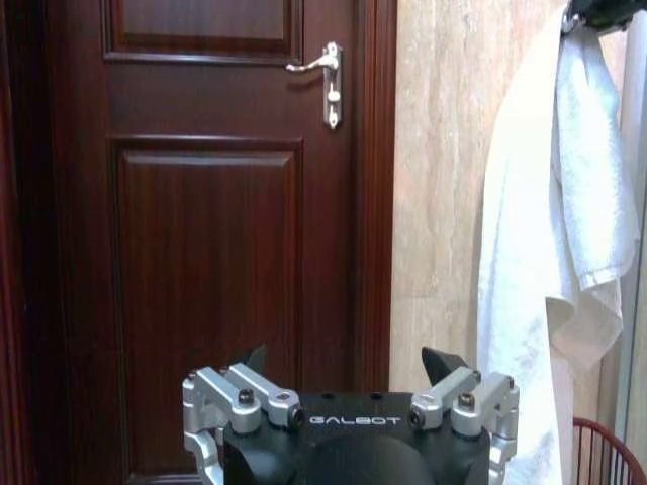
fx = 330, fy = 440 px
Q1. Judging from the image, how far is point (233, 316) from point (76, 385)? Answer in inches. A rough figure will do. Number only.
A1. 15

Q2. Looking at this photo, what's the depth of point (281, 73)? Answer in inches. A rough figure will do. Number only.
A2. 30

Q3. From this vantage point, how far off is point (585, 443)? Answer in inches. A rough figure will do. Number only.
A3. 28

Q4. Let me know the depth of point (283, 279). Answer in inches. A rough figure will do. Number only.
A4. 31

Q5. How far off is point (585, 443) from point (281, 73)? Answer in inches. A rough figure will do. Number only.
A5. 36

